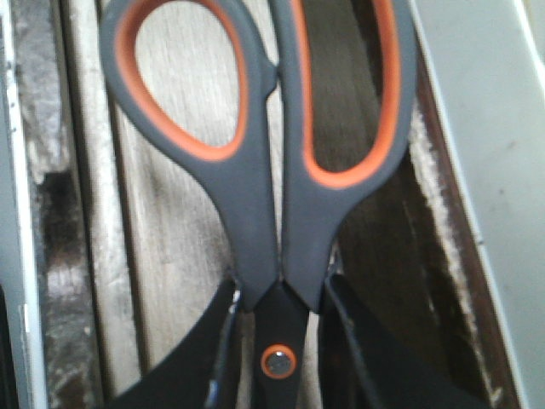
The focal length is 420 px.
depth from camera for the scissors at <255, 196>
about 9.7 cm
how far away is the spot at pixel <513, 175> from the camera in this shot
about 9.5 cm
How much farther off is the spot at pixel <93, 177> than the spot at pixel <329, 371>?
about 4.2 cm
